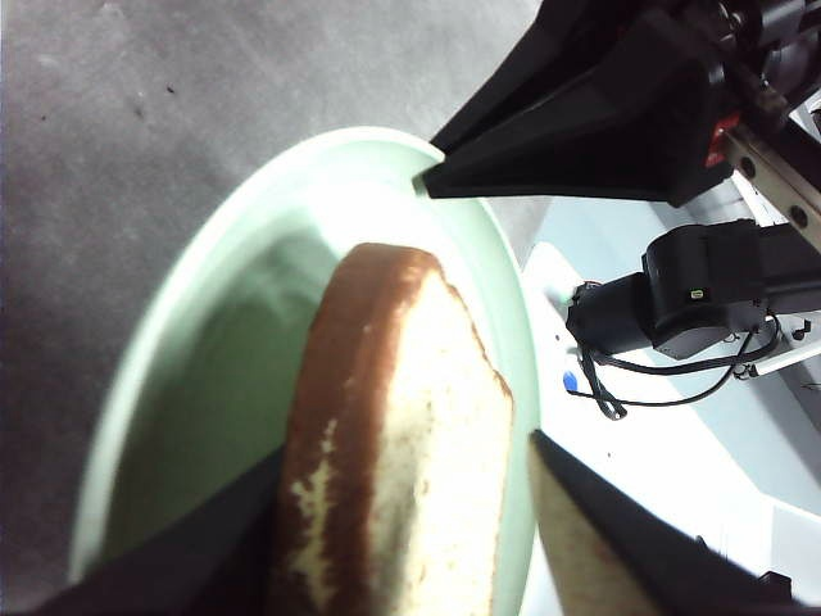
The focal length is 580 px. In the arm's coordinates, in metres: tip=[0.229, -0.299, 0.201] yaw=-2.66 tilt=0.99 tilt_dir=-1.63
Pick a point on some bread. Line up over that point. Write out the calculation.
Bread: at (398, 435)
Spot straight below the gripper: (424, 448)
Offset right in the picture ≈ -0.022 m
Offset up in the picture ≈ -0.005 m, after correcting for the viewing angle (in raw pixels, the point is above the landing spot)
Picture right, in the arm's axes = (cos(yaw), sin(yaw)) = (cos(-2.66), sin(-2.66)) = (-0.886, -0.463)
Picture up, in the arm's axes = (-sin(yaw), cos(yaw)) = (0.463, -0.886)
Move = offset right × picture right + offset up × picture up = -0.022 × (-0.886, -0.463) + (-0.005) × (0.463, -0.886) = (0.017, 0.015) m
Goal = tip + move = (0.229, -0.299) + (0.017, 0.015) = (0.246, -0.284) m
Length of the move = √(0.017² + 0.015²) = 0.023 m
Lined up before moving (within 0.02 m)? 0.023 ≥ 0.02, so no
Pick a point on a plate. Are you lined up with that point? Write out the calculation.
Plate: at (243, 345)
Spot straight below the gripper: (424, 448)
Offset right in the picture ≈ -0.031 m
Offset up in the picture ≈ 0.024 m
Picture right, in the arm's axes = (cos(yaw), sin(yaw)) = (cos(-2.66), sin(-2.66)) = (-0.886, -0.463)
Picture up, in the arm's axes = (-sin(yaw), cos(yaw)) = (0.463, -0.886)
Move = offset right × picture right + offset up × picture up = -0.031 × (-0.886, -0.463) + 0.024 × (0.463, -0.886) = (0.039, -0.007) m
Goal = tip + move = (0.229, -0.299) + (0.039, -0.007) = (0.268, -0.306) m
Length of the move = √(0.039² + (-0.007)²) = 0.040 m
Lined up (within 0.02 m)? 0.040 ≥ 0.02, so no
